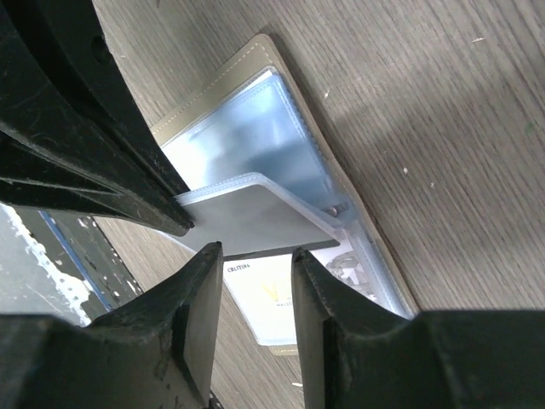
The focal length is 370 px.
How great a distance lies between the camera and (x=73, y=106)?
11.6 centimetres

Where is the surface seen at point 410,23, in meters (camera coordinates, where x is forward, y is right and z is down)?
(0.129, 0.048, -0.063)

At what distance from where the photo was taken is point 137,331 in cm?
6.5

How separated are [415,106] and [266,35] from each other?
68mm

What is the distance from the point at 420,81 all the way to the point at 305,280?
3.34 inches

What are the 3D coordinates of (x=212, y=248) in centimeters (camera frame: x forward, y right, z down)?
(14.0, -2.3, 1.7)

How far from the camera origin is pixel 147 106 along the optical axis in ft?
0.677

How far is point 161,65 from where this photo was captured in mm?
191

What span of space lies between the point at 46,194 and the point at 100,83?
6.1cm

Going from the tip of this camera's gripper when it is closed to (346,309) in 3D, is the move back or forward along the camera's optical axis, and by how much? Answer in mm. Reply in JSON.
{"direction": "back", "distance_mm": 67}

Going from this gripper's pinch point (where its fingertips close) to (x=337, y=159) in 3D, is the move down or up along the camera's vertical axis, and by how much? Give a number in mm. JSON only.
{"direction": "up", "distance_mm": 40}

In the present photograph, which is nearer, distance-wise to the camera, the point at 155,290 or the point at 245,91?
the point at 155,290

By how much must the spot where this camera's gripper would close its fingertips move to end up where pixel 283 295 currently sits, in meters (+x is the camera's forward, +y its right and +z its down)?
(0.048, 0.013, 0.029)

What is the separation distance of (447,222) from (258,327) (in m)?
0.123

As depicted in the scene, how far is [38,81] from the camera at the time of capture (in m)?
0.097

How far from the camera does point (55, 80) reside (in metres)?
0.110

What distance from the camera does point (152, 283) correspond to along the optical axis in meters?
0.279

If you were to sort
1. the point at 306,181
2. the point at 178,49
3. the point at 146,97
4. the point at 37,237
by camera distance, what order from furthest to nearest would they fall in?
the point at 37,237, the point at 146,97, the point at 178,49, the point at 306,181

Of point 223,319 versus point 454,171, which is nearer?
point 454,171

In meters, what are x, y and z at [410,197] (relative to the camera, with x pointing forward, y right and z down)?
(0.154, 0.057, -0.003)

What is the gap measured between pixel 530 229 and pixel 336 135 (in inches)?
3.19

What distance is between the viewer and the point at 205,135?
7.07 inches

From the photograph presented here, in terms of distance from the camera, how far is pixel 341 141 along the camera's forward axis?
15.9 centimetres

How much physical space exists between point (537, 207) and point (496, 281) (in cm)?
3.5

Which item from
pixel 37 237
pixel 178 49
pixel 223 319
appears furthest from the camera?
pixel 37 237

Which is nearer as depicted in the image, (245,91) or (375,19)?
(375,19)

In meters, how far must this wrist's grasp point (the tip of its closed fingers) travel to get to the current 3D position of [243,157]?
0.049
